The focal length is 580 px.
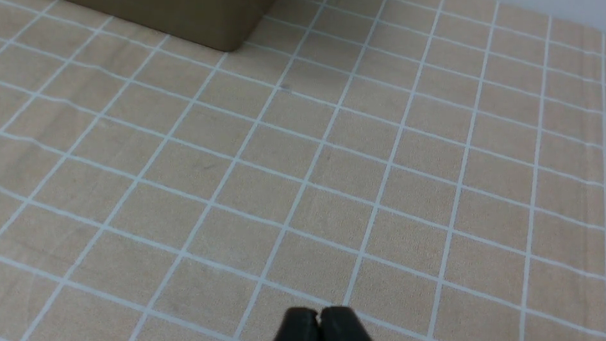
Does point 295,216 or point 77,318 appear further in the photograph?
point 295,216

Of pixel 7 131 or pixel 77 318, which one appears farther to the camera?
pixel 7 131

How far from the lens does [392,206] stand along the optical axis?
36.6 cm

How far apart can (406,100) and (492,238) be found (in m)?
0.129

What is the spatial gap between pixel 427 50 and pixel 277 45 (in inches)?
4.82

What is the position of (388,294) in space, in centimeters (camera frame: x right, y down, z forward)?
(4.8, 7.0, 32.3)

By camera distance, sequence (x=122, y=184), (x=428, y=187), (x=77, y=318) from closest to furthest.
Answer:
(x=77, y=318), (x=122, y=184), (x=428, y=187)

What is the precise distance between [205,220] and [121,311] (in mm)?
72

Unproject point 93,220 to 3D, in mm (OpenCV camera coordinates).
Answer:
(-120, 29, 333)

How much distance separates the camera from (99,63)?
0.423m

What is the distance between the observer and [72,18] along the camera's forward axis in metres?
0.453

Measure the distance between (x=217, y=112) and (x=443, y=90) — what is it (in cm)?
17.4

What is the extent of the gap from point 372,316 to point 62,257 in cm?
17.1

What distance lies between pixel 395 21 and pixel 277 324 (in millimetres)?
304

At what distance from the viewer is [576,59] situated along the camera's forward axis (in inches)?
19.57

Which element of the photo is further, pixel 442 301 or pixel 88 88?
pixel 88 88

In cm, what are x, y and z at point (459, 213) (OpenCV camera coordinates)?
(9.9, 2.8, 36.8)

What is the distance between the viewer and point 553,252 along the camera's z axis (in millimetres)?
356

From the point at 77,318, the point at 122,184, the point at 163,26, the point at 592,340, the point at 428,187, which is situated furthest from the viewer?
the point at 163,26

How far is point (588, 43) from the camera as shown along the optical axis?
1.689 ft

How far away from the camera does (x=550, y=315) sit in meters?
0.326

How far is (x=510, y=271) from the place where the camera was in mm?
343

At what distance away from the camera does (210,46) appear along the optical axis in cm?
44.6
